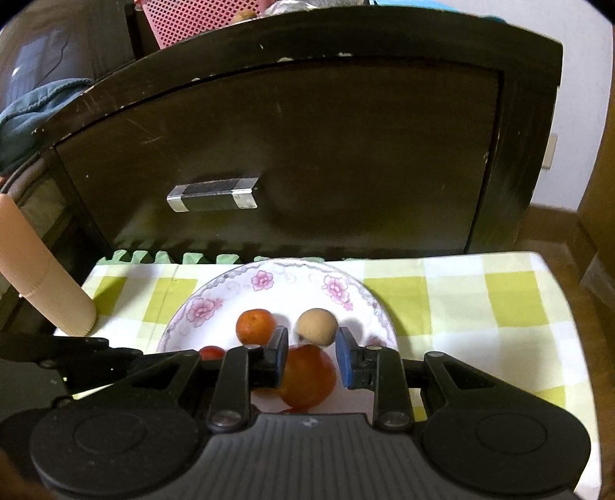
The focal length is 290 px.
**Compute the depth of pixel <472, 201> in camera coordinates. Give it in centimeters. Round it. Don't use digits.**
Twenty centimetres.

**What is the direct line distance between pixel <158, 332> and pixel <193, 220>, in centimeters? Round it. Don't use digits.**
Twelve centimetres.

**Taking pixel <379, 412> as the closer one, how much farther is pixel <142, 280>, in centimeters? Round it. Don't use digits.**
Twenty-three centimetres.

**How far does pixel <472, 201> sit from pixel <142, 280>, in centimeters? Round it. Don't use digits.**
Thirty-five centimetres.

